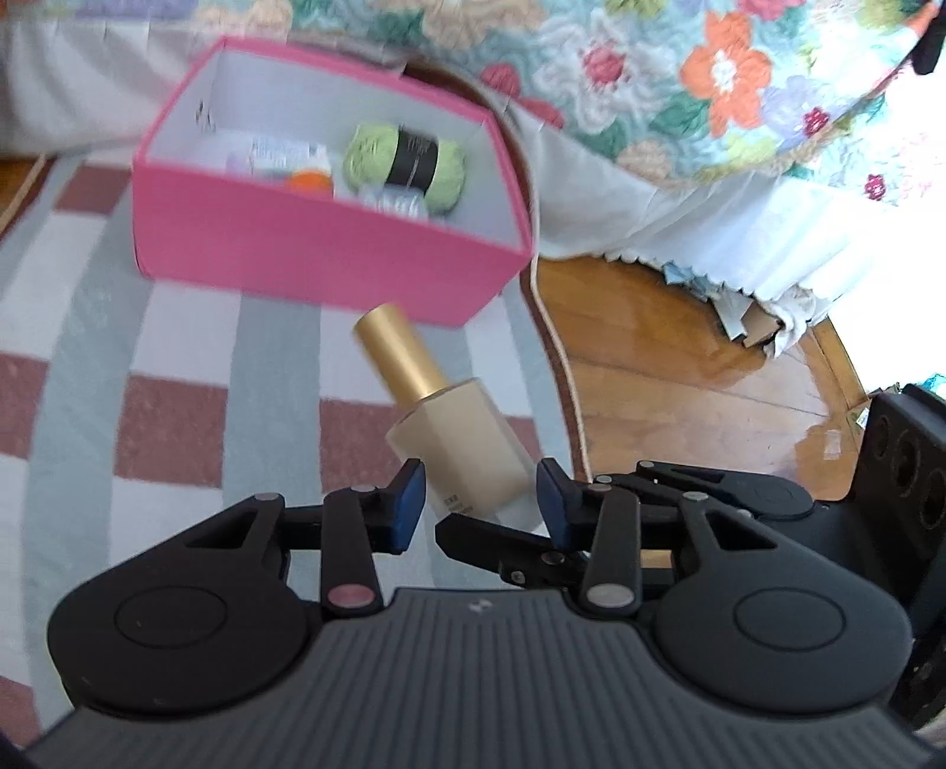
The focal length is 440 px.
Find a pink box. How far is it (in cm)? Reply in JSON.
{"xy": [308, 261], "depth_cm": 27.9}
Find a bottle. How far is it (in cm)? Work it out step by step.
Pixel: (467, 450)
Endpoints: (366, 314), (501, 509)
Span in pixels = sqrt((501 - 366)^2 + (509 - 314)^2) = 237 px
Physical span: about 9.1 cm
Distance = focal length * physical span / span in pixels = 440 * 9.1 / 237 = 16.9 cm
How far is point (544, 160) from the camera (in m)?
0.444
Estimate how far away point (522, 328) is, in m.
0.444
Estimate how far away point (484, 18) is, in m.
0.312
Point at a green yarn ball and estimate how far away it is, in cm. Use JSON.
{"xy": [405, 157], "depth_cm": 36.5}
